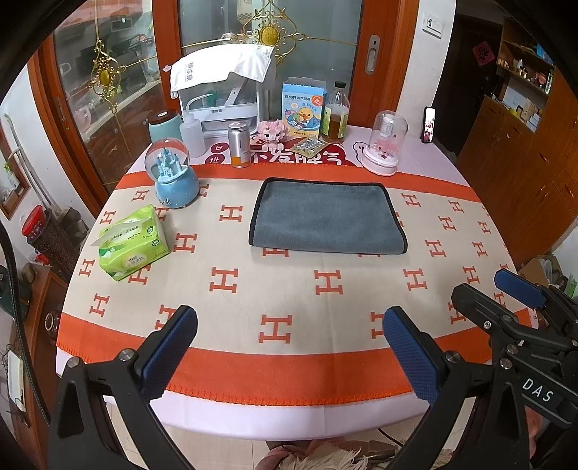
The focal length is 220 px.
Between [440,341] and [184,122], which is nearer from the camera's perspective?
[440,341]

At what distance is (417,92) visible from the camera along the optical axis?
0.596 m

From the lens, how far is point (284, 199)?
459 mm

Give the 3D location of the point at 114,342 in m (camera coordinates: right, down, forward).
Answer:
(-0.302, 0.170, 0.271)

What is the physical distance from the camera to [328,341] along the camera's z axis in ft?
1.008

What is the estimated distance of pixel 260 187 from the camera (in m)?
0.495

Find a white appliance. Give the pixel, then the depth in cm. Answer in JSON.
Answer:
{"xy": [224, 93], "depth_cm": 52.6}

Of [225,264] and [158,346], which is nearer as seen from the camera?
[158,346]

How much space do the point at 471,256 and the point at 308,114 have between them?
0.597 meters

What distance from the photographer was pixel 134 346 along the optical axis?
275mm

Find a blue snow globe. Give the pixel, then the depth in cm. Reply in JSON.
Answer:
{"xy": [175, 179], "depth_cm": 40.1}

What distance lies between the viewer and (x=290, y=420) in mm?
236

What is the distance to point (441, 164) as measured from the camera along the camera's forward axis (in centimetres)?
64.2

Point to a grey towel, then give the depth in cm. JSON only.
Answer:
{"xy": [327, 217], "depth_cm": 43.0}

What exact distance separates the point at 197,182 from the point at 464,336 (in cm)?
64.1

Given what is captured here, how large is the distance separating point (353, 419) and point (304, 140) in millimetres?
686

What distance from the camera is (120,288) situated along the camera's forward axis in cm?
33.1

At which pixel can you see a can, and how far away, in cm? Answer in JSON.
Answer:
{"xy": [240, 145], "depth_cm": 49.0}

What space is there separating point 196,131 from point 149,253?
370mm

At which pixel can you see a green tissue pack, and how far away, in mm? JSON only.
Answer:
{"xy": [132, 242], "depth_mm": 321}

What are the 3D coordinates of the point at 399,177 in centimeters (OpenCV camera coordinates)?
(31.7, -19.2, 55.5)

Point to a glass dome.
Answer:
(384, 142)

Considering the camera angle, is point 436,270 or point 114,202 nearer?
point 436,270
